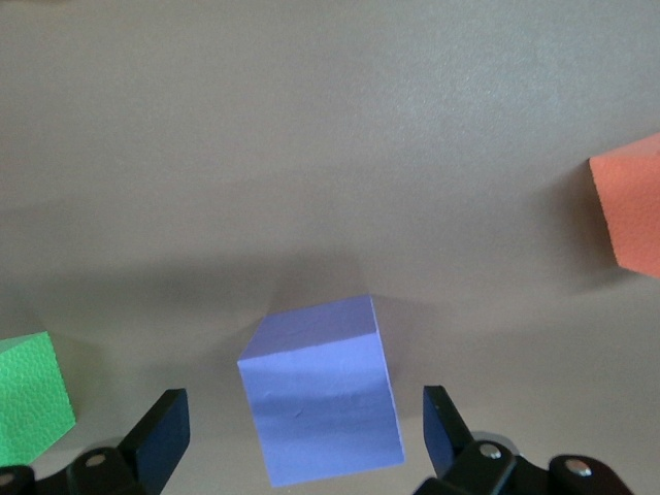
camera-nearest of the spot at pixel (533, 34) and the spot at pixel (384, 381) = the spot at pixel (384, 381)
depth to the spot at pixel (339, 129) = 204 millimetres
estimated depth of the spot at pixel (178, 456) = 139 millimetres
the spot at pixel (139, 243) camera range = 216 millimetres
